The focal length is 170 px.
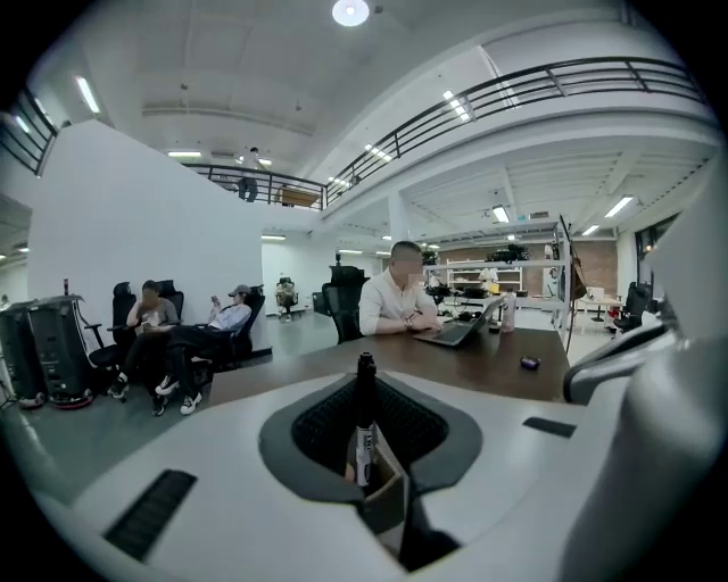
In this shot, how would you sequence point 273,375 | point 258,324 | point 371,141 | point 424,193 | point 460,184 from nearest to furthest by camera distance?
point 273,375
point 258,324
point 460,184
point 424,193
point 371,141

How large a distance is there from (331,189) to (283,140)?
2.82 metres

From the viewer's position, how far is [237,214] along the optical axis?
181.9cm

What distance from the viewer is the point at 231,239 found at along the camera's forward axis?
1774 mm

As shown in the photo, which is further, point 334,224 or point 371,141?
point 371,141

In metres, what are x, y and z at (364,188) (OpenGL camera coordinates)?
(-0.012, 1.823, -2.769)

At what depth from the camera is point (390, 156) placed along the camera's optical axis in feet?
9.41

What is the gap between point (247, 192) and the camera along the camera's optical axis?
3.16 meters

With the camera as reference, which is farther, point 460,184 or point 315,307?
point 315,307

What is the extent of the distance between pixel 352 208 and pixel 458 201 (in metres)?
2.20

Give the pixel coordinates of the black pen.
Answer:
(365,423)

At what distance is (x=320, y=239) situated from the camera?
536.8 centimetres

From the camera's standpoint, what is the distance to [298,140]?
171.82 inches

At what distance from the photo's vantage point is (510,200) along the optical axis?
238.7 centimetres

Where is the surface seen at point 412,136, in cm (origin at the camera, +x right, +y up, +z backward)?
(78.3, 257.0, -223.5)

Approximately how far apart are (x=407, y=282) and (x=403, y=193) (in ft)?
6.82

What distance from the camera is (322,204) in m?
4.27

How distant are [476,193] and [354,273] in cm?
298.9
